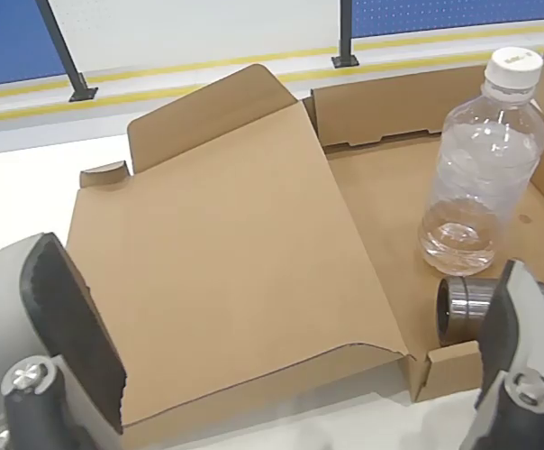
> is the camera less than 15 centimetres away from the spot at pixel (317,191)
No.
> Nearer to camera: the white cap near (514,69), or the spot at pixel (1,44)?
The white cap near (514,69).
> how far away is the spot at pixel (307,241) from the camera in this shot
33.4 centimetres.
> In this picture, how far from the camera is the spot at pixel (144,300)?
35.0 centimetres.
> Distance from the white cap near (514,69) to the spot at pixel (101,224)?
38.0 centimetres.
> Of the spot at pixel (249,209) and the spot at pixel (352,382), which has the smaller depth?
The spot at pixel (352,382).
